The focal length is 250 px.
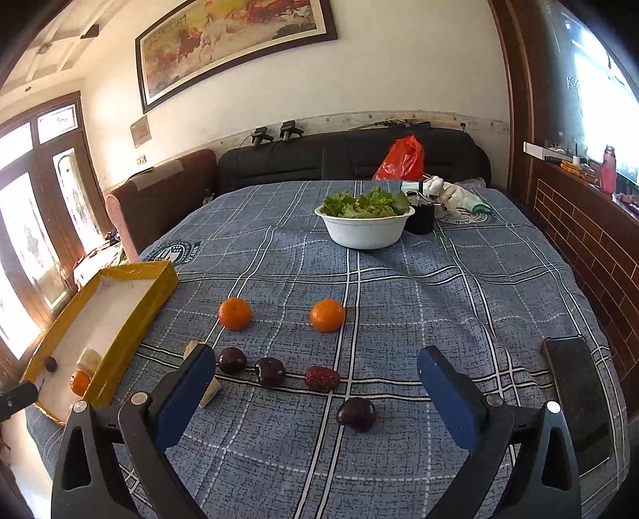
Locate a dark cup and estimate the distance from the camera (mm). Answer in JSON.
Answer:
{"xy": [420, 218], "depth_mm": 369}

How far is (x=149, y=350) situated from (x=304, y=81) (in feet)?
5.85

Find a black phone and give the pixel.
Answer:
(579, 395)

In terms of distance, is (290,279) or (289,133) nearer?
(290,279)

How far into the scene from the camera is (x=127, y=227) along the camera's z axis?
109.8 cm

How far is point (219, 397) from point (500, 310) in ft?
0.99

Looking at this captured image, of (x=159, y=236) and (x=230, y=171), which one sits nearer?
(x=159, y=236)

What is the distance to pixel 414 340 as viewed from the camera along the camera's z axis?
8.77 inches

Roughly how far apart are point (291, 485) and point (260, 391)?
9.3 cm

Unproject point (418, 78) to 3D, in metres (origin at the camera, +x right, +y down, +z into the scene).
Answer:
(0.676, -1.302, 1.118)

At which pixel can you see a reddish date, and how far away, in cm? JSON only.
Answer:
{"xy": [322, 377], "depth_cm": 19.2}

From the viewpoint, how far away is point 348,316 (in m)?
0.27

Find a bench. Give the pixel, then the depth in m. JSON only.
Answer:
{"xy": [459, 304], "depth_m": 0.243}

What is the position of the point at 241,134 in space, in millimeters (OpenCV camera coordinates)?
(-574, -1100, 1617)

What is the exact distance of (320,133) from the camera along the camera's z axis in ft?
4.86

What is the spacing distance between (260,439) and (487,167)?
1679 mm

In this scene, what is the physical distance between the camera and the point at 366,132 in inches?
52.53

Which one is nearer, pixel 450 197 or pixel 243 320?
pixel 243 320

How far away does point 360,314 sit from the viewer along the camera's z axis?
263 millimetres

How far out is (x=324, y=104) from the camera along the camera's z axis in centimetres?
138.3

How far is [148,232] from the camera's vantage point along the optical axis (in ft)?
4.09
